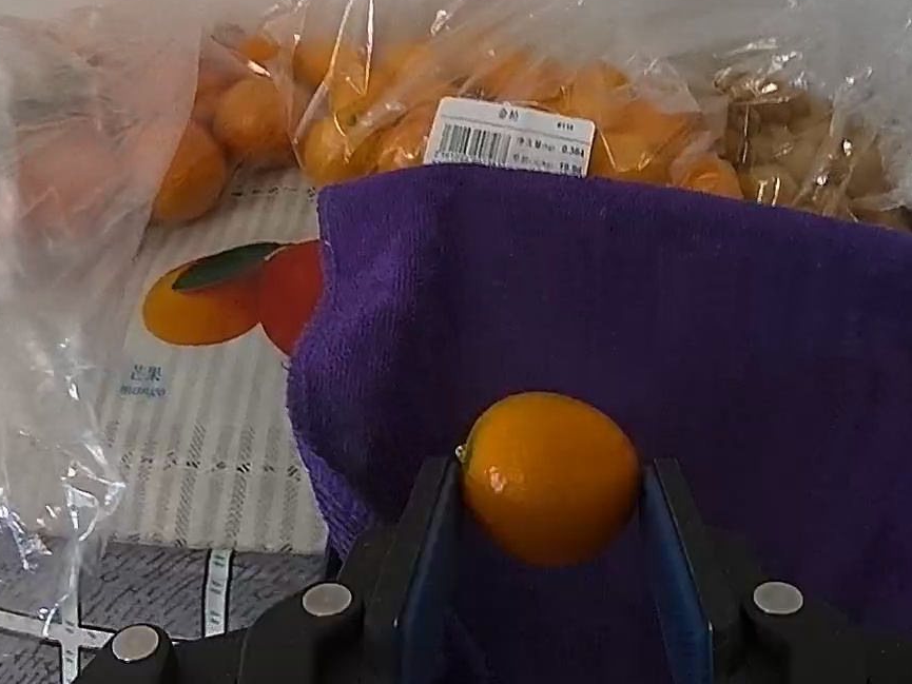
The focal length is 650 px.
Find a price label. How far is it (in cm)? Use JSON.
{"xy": [513, 136], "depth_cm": 21.1}
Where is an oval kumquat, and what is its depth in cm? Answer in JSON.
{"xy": [550, 479], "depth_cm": 10.3}
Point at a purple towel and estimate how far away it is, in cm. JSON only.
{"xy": [825, 339], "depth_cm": 20.4}
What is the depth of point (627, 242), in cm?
19.3
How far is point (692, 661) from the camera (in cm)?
7.4
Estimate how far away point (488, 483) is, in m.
0.105
